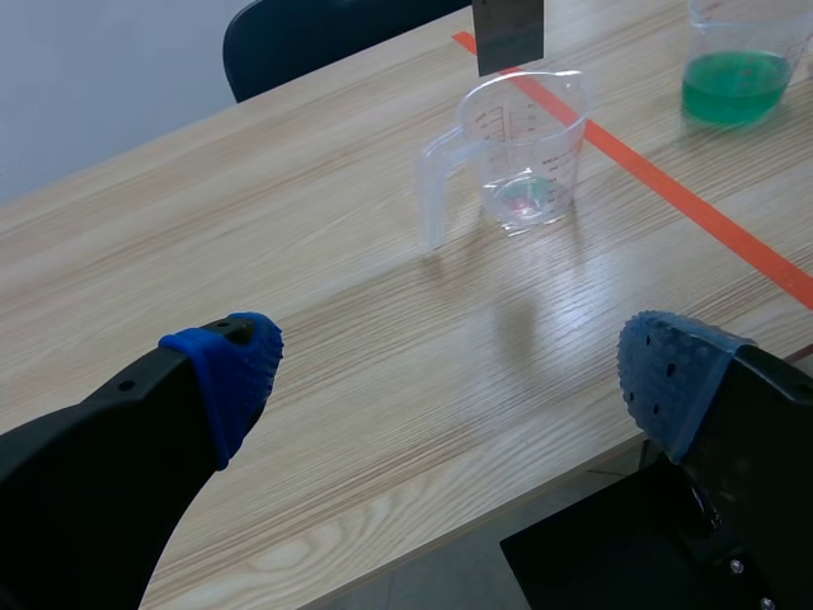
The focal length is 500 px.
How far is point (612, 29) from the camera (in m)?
0.550
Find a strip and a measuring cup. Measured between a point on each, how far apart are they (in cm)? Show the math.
Strip: pixel (699, 210), depth ≈ 36.6 cm
Measuring cup: pixel (521, 145), depth ≈ 32.8 cm
Difference in the image plane ≈ 14.4 cm
Depth difference = 36.6 − 32.8 = 3.8 cm
Straight-line distance = √(difference in the image plane² + depth difference²) = √(14.4² + 3.8²) = 14.9 cm
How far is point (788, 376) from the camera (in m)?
0.077
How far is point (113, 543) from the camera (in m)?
0.071
